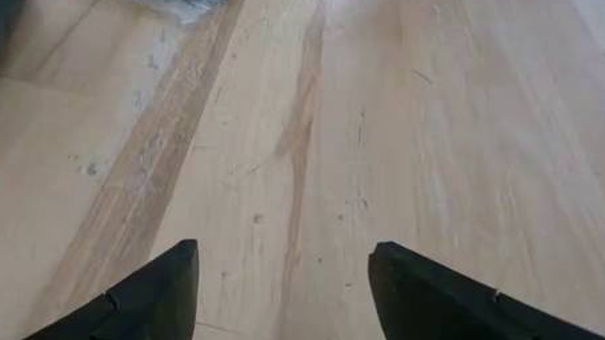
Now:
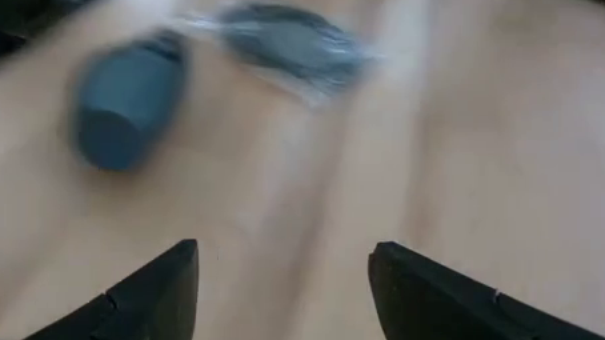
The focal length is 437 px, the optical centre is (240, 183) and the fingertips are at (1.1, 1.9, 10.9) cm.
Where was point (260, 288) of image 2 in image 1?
[110, 230]
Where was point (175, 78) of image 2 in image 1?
out of view
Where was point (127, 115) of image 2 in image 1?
out of view
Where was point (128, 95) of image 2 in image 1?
out of view
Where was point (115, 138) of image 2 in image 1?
out of view
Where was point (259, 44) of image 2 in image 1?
out of view
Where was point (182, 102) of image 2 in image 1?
[17, 26]
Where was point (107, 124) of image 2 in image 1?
out of view
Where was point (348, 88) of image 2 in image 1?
[232, 1]
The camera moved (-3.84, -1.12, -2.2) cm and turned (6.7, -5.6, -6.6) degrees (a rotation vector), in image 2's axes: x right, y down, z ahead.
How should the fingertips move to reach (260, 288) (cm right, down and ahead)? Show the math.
Match in image 1: (110, 230)
Lens distortion: small
Corrected for the turn = (110, 230) rotated by (-6.7, 5.6, 6.6) degrees = (146, 268)
Disparity in x = 146 - 260 = -114 px
Pixels from centre = 146 - 240 = -94 px
Depth = (focal length × move right - pixels from centre × move ahead) / disparity = (437 × (-3.84) - (-94) × (-2.2)) / (-114) = (-1678.08 - 206.8) / (-114) = -1884.88 / (-114) = 16.5 cm
Right of the camera = (x - centre x) × depth / focal length = (260 - 240) × 16.5 / 437 = 0.8 cm
Down from the camera = (y - centre y) × depth / focal length = (288 - 183) × 16.5 / 437 = 4.0 cm
From the fingertips = (right, down, depth) - fingertips = (0.8, 4.0, 16.5) - (1.1, 1.9, 10.9) = (-0.3, 2.1, 5.6) cm
Between the fingers? no
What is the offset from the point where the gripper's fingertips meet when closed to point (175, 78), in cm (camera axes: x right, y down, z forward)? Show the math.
Match in image 1: out of view, so can't triangulate
Depth by eye ≈ 18.3 cm
Right of the camera = (x - centre x) × depth / focal length = (175 - 240) × 18.3 / 437 = -2.7 cm
Down from the camera = (y - centre y) × depth / focal length = (78 - 183) × 18.3 / 437 = -4.4 cm
From the fingertips = (right, down, depth) - fingertips = (-2.7, -4.4, 18.3) - (1.1, 1.9, 10.9) = (-3.8, -6.3, 7.4) cm
Between the fingers? no
